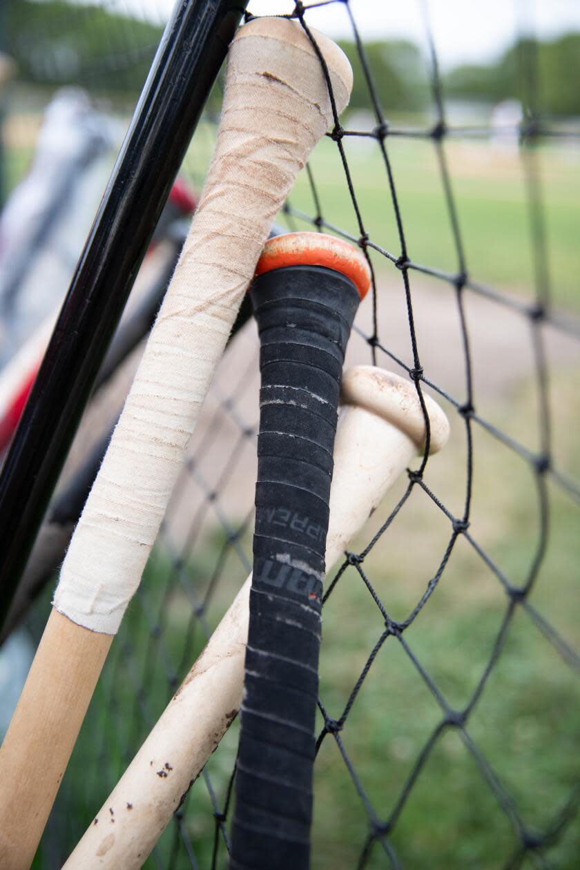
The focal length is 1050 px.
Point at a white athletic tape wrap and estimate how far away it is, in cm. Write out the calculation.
Position in the image: (201, 305)
Opposite edges: (79, 623), (301, 31)
Size in the image = √((301 − 79)² + (623 − 31)²) = 632 px
Real size ≈ 29.0 cm
Depth = focal length × real size / size in the image = 1050 × 29.0 / 632 = 48.2 cm
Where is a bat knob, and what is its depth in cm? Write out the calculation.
Position in the image: (317, 257)
Opposite edges: (264, 246), (368, 266)
Size in the image = √((368 − 264)² + (266 − 246)²) = 106 px
Real size ≈ 4.9 cm
Depth = focal length × real size / size in the image = 1050 × 4.9 / 106 = 48.5 cm
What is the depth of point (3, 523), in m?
0.55
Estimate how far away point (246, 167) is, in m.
0.47
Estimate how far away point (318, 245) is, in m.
0.48
